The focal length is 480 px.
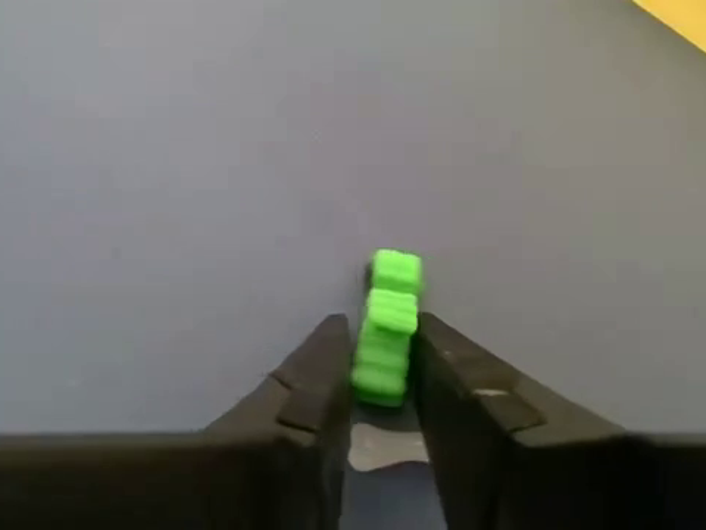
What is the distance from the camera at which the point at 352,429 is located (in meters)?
0.10

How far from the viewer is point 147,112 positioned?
135mm

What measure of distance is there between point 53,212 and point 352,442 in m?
0.10

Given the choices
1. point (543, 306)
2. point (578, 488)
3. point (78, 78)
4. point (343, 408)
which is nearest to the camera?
point (578, 488)

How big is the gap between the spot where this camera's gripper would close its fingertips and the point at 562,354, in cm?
4.4

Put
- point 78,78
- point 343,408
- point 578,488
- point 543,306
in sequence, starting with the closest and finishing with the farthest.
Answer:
point 578,488, point 343,408, point 543,306, point 78,78

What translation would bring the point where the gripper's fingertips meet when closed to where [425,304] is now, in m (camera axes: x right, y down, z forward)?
(0.012, -0.009, 0.007)

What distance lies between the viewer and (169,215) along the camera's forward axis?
0.12 m

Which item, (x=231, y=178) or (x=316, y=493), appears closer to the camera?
(x=316, y=493)

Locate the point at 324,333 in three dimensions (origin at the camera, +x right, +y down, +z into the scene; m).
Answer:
(-0.006, 0.013, 0.094)

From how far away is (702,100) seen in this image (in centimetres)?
14.4

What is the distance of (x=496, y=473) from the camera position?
6.5 centimetres

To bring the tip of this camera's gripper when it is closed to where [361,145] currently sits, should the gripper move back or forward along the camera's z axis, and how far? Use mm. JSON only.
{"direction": "forward", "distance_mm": 24}

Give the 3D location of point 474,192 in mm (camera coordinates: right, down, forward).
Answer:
(32, -20, 129)

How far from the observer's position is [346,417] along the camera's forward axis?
96 mm

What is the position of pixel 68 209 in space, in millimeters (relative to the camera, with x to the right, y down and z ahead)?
(-76, -15, 123)

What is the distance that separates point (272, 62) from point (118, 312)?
86 mm

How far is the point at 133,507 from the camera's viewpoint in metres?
0.04

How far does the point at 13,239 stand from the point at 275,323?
0.239 feet

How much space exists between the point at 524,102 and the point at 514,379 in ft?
0.32

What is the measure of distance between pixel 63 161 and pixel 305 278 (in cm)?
7.6

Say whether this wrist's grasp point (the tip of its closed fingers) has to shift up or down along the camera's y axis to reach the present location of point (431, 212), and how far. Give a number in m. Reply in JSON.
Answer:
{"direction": "up", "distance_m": 0.032}

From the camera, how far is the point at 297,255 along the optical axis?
12.1cm

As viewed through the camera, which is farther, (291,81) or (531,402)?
(291,81)

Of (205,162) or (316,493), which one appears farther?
(205,162)

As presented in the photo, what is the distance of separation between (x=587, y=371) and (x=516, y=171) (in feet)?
0.18

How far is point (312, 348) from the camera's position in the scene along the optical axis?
0.284ft
